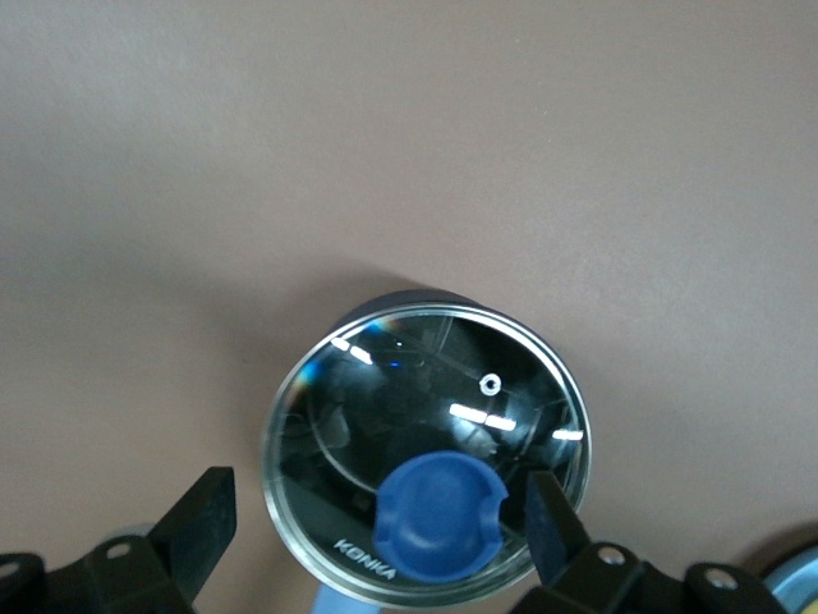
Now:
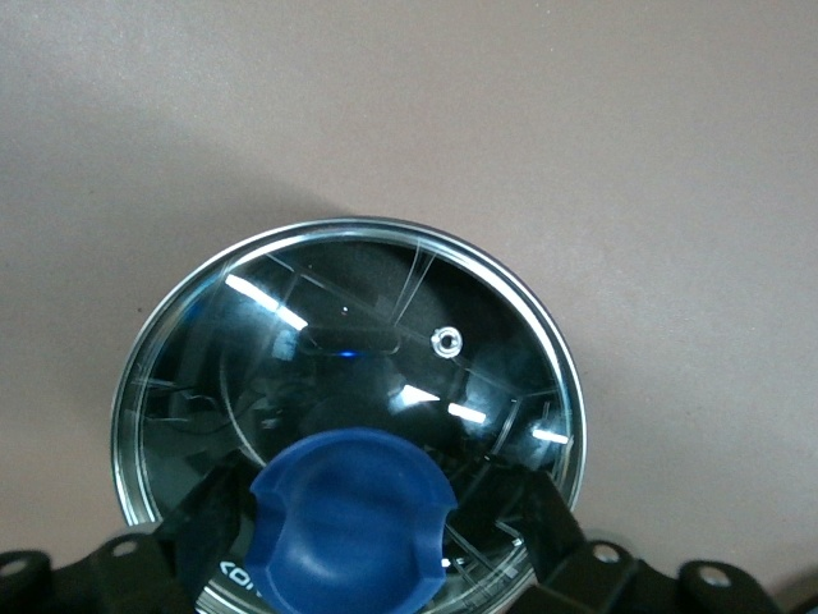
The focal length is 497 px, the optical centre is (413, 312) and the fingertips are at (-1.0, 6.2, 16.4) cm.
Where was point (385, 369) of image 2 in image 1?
[448, 404]
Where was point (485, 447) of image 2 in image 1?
[515, 449]
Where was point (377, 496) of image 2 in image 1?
[455, 493]
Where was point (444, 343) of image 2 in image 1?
[488, 385]
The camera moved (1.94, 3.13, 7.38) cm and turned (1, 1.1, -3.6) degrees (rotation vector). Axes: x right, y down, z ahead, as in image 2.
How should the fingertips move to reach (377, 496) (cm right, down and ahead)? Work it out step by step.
In image 1: (455, 493)
Lens distortion: small
With the camera's turn undone = (455, 493) rotated by (-1, -1.1, 3.6) degrees = (434, 505)
Disparity in x = 434 - 377 = 57 px
Pixels from centre = 434 - 413 = 21 px
Depth = (focal length · move right - pixels from centre · move ahead) / disparity = (497 · 1.94 - 21 · 7.38) / 57 = (964.18 - 154.98) / 57 = 809.2 / 57 = 14.2 cm
Right of the camera = (x - centre x) · depth / focal length = (377 - 413) · 14.2 / 497 = -1.0 cm
Down from the camera = (y - centre y) · depth / focal length = (496 - 312) · 14.2 / 497 = 5.3 cm
Offset = (right, down, depth) - fingertips = (-1.0, 5.3, 14.2) - (-1.0, 6.2, 16.4) = (0.0, -0.9, -2.2) cm
Between the fingers? maybe
